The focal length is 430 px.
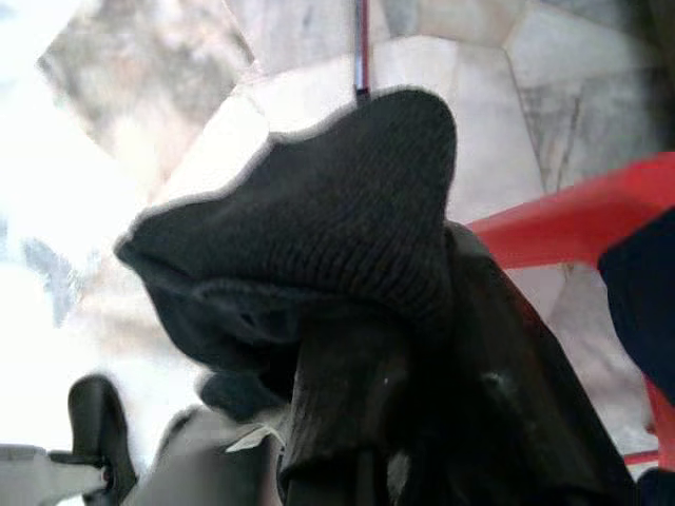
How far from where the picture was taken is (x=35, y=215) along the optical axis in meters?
0.673

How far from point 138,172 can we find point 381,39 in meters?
0.469

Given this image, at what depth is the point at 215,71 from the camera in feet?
2.363

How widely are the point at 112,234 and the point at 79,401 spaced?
250 millimetres

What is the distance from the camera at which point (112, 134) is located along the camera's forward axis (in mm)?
697

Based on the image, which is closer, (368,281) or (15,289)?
(368,281)

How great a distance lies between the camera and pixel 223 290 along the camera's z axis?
65 mm

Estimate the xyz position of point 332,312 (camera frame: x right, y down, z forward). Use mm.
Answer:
(-1, 9, 59)

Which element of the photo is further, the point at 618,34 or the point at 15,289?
the point at 618,34

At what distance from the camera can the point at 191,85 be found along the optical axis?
0.715 metres

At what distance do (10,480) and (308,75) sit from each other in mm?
669

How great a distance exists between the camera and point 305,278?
0.057 meters

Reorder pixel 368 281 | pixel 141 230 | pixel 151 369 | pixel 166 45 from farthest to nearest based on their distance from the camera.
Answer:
1. pixel 166 45
2. pixel 151 369
3. pixel 141 230
4. pixel 368 281

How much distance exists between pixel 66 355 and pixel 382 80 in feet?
2.191

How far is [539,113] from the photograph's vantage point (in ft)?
2.448

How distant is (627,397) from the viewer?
672mm

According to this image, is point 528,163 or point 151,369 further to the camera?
point 528,163

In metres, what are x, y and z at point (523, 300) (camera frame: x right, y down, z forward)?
(0.029, 0.008, 0.066)

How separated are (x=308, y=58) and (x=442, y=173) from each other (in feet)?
2.420

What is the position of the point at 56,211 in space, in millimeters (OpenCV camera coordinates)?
(-450, -57, 675)

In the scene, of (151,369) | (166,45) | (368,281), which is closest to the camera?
(368,281)

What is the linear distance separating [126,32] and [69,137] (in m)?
0.207

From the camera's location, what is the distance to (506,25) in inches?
30.25
